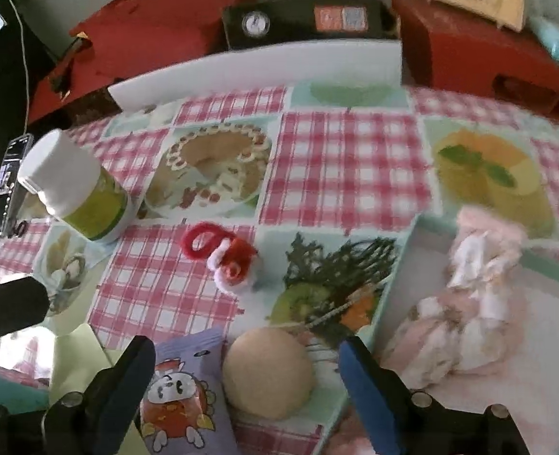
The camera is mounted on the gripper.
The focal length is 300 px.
Which is the more distant of the spot at pixel <110, 304> and the spot at pixel <383, 143>? the spot at pixel <383, 143>
Determine whether the spot at pixel <386, 386> is positioned at a distance of less than 20 cm from the camera. (yes/no) yes
the depth at the spot at pixel <57, 107>? Round it. ~41 cm
Could you check if the spot at pixel <337, 104> is closer to the camera than 10 cm? (yes/no) no
Estimate, in the real 3D scene, the distance from the spot at pixel <383, 143> to the spot at pixel <57, 107>. Round it. ~56 cm
